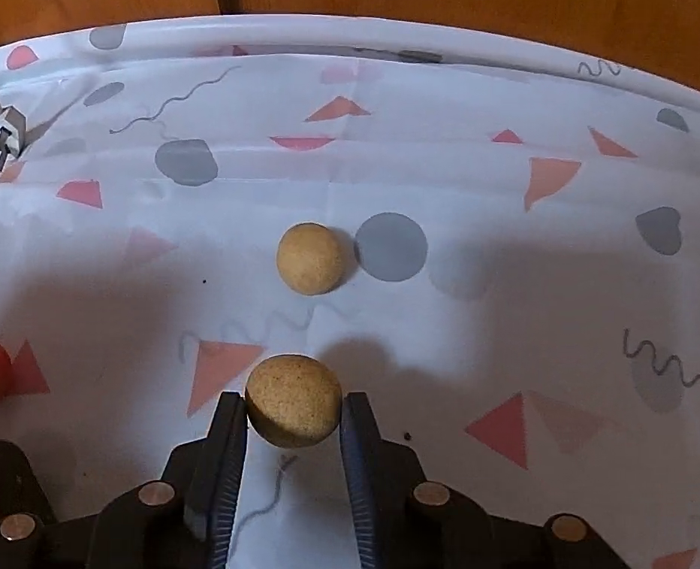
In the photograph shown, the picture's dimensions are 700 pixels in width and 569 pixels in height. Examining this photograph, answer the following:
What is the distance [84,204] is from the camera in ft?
0.637

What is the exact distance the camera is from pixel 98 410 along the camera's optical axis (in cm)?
14.6

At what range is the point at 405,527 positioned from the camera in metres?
0.076

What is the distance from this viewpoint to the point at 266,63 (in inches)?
10.30

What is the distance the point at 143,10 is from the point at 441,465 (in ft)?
1.118

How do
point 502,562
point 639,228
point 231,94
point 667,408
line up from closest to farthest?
1. point 502,562
2. point 667,408
3. point 639,228
4. point 231,94

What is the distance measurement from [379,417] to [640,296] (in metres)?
0.131

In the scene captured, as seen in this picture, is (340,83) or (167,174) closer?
(167,174)

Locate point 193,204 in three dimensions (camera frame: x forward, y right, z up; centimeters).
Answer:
(19.7, -7.0, 3.6)

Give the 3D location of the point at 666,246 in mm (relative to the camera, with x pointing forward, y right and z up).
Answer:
(190, 159, 18)

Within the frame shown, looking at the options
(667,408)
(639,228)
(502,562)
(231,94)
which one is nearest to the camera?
(502,562)

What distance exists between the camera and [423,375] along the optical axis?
16.2cm

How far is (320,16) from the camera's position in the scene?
0.265m

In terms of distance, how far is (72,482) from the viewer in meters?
0.129

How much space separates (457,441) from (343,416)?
5.5 cm

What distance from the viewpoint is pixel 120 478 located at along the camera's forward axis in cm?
13.2

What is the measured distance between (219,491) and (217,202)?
5.68 inches

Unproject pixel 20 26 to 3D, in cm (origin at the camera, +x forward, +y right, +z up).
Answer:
(26.9, -26.9, 22.0)

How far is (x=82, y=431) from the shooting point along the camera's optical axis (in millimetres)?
140

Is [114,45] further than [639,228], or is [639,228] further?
[114,45]

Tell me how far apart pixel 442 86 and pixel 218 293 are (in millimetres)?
176

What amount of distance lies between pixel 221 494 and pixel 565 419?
0.128 meters

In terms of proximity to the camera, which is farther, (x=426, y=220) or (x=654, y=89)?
(x=654, y=89)
